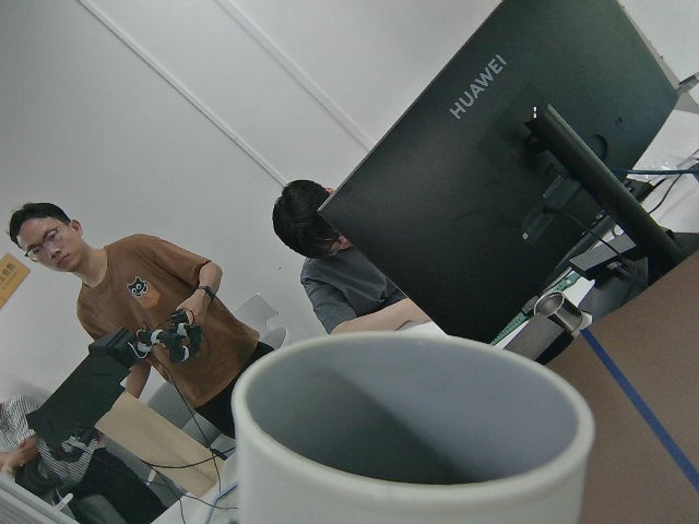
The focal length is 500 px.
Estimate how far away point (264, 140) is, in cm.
243.3
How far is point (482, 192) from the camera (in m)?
0.684
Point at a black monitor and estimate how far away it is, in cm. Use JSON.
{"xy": [462, 206], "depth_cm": 67.8}
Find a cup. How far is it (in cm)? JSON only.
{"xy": [372, 428], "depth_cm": 16.5}
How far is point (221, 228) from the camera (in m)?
2.602
